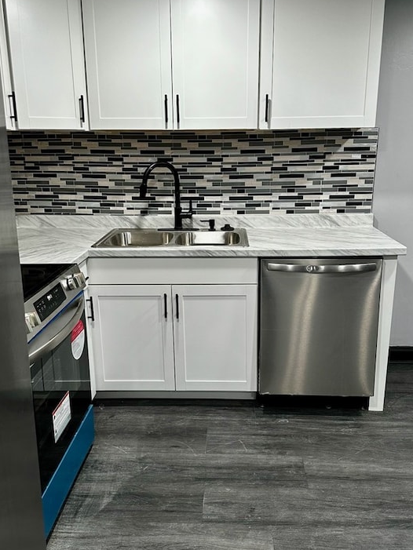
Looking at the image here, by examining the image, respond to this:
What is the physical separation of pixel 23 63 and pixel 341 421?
2.38 m

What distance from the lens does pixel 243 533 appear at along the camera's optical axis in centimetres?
190

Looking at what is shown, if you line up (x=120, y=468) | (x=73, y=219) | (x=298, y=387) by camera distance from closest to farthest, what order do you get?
(x=120, y=468)
(x=298, y=387)
(x=73, y=219)

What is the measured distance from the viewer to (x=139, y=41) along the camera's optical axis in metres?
2.63

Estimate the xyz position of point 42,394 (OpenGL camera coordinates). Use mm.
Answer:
(-553, -403, -1757)

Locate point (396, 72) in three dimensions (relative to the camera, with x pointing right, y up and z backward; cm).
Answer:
(107, 114, -293)

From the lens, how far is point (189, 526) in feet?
6.34

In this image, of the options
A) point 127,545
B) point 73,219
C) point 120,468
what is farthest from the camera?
point 73,219

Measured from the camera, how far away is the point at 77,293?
2.14 m

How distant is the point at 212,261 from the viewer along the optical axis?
2.57 metres

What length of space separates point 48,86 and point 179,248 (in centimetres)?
105

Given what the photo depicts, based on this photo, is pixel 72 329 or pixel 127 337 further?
pixel 127 337

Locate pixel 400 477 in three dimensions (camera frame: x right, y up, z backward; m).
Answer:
(0.82, -0.86, -2.20)

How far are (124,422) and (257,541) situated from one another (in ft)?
3.30

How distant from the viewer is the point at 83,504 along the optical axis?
2049mm

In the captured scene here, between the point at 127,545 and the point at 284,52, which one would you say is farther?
the point at 284,52

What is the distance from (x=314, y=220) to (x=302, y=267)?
26.1 inches

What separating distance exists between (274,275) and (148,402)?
990mm

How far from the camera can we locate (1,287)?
722mm

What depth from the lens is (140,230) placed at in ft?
10.1

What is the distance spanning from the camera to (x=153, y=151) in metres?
3.05

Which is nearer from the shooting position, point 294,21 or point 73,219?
point 294,21

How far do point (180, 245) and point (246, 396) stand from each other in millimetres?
889
